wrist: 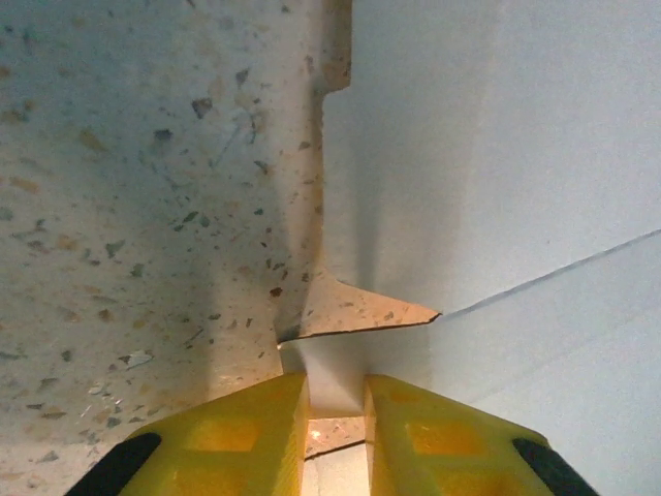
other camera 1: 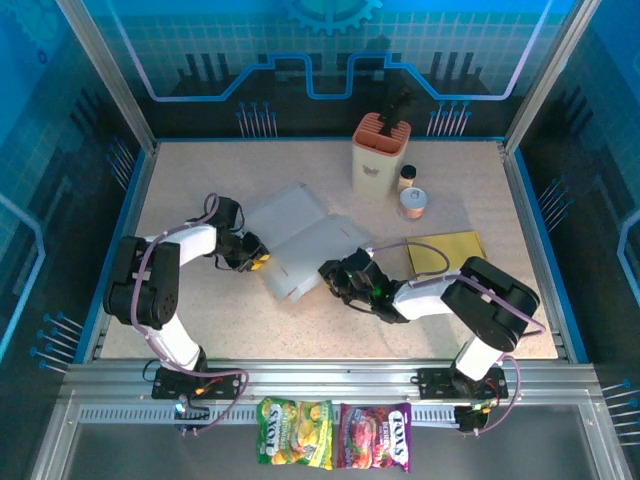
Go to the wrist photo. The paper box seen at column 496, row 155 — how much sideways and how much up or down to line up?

Right: 1.4 inches, up: 2.0 inches

